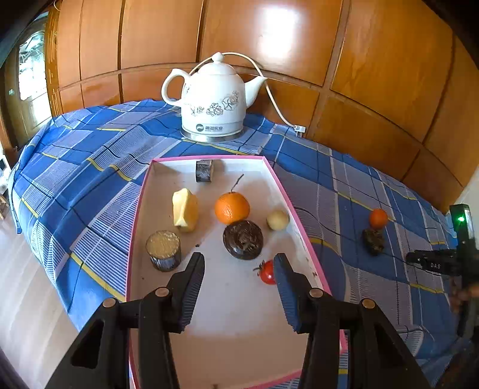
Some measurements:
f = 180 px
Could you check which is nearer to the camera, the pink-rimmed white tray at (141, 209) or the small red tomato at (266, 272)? the small red tomato
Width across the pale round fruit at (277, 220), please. 0.029 meters
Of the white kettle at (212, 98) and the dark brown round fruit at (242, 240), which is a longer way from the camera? the white kettle
